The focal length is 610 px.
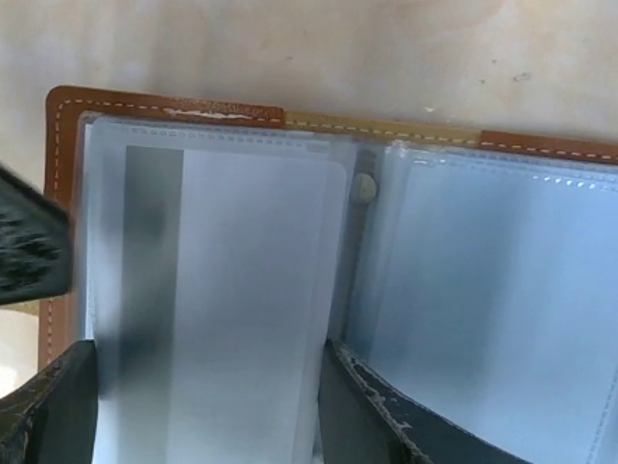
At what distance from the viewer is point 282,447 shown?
0.144m

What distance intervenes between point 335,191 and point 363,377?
41 mm

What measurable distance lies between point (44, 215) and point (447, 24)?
3.99 inches

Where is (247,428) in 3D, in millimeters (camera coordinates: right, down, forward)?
(-15, 47, 143)

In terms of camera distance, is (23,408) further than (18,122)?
No

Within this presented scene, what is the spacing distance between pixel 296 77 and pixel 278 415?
0.282 feet

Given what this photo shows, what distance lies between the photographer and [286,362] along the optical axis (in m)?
0.141

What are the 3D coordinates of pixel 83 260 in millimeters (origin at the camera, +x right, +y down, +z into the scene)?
(-56, 7, 144)

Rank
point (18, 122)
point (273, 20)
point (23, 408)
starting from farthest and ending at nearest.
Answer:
point (18, 122) → point (273, 20) → point (23, 408)

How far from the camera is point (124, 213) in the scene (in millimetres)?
135

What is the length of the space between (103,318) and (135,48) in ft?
0.270

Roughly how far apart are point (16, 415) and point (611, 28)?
14.0 centimetres

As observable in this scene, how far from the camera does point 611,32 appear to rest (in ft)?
0.458

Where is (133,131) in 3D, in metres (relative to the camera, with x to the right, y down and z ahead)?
(-0.039, -0.022, 0.133)

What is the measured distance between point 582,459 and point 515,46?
0.094 metres

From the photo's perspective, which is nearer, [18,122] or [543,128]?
[543,128]

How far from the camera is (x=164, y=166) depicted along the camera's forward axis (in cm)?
13.3

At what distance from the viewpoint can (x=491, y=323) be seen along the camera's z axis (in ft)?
0.463

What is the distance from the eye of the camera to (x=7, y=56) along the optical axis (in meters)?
0.189

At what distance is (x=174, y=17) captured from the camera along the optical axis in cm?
17.0

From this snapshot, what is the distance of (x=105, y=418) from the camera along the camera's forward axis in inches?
5.62

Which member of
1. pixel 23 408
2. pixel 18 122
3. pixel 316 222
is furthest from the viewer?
pixel 18 122

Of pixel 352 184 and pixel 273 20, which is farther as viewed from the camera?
pixel 273 20
